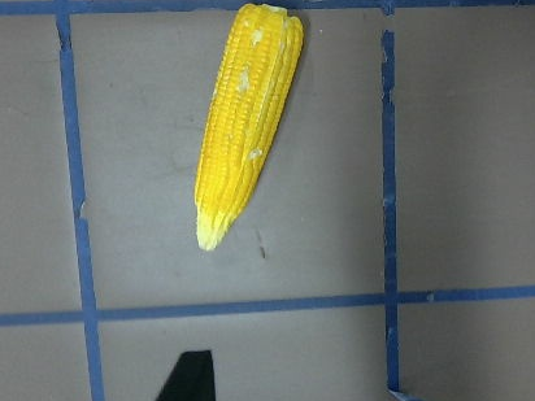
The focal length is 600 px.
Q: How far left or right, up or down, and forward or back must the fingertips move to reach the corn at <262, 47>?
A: 68 mm to the left; 97 mm up; 250 mm forward
